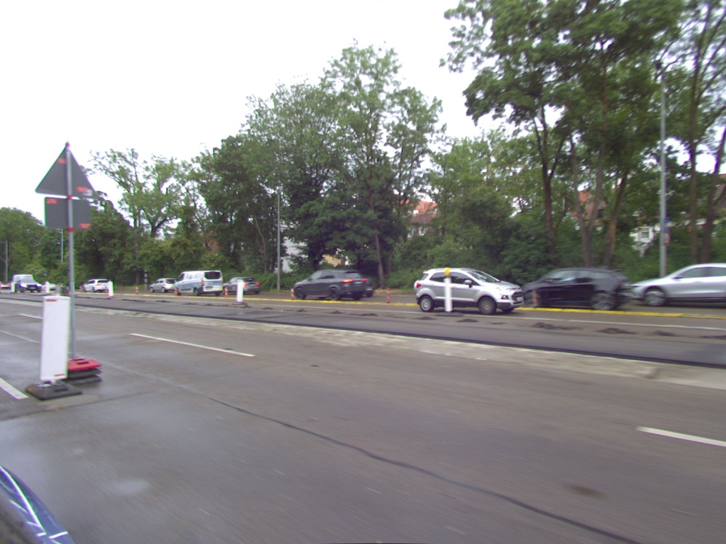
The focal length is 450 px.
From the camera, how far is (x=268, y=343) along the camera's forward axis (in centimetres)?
1031

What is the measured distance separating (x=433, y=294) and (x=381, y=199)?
1677cm

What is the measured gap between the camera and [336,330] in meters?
12.7

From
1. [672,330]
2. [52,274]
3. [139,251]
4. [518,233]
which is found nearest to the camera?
[672,330]

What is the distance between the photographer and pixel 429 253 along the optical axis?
96.9 feet

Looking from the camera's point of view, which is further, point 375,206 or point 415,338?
point 375,206

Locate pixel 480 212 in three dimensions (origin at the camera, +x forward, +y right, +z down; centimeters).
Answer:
(2623, 692, -337)

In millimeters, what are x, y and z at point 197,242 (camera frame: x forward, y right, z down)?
(52513, -18820, -3272)

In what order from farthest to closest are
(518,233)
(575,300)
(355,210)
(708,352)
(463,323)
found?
1. (355,210)
2. (518,233)
3. (575,300)
4. (463,323)
5. (708,352)

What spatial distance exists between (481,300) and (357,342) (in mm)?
6773

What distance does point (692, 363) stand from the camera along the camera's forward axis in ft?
22.9

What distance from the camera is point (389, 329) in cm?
1197

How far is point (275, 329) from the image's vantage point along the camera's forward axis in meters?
13.6

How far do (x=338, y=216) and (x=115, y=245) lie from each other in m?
39.9

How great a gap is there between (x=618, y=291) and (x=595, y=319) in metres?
3.13

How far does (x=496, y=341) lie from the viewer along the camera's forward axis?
9.54 metres

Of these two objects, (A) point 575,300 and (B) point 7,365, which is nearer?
(B) point 7,365

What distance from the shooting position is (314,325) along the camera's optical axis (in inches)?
550

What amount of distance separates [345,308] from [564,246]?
39.5ft

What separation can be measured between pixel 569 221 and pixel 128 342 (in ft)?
84.5

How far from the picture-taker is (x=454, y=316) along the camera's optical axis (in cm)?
1503

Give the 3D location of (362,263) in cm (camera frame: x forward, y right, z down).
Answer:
(3523, -1, -66)

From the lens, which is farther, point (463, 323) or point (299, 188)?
point (299, 188)
